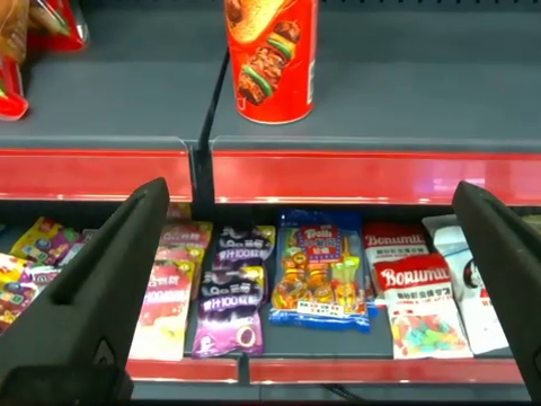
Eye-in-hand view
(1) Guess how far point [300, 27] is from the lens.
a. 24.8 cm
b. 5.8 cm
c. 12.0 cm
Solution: a. 24.8 cm
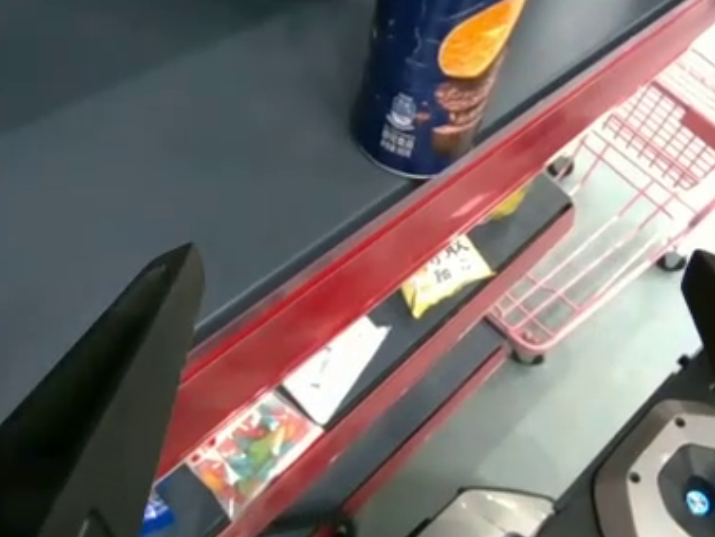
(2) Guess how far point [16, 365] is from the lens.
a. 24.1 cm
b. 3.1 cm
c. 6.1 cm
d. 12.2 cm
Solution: a. 24.1 cm
